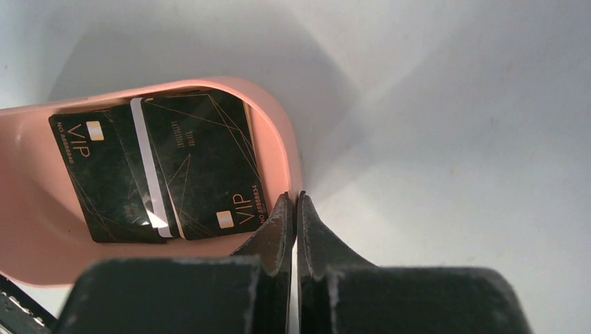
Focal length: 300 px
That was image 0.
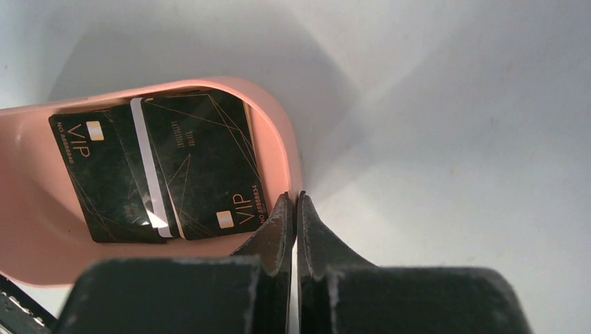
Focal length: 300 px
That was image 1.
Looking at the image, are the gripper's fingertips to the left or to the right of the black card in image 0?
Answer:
right
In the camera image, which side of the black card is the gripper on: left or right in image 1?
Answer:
right
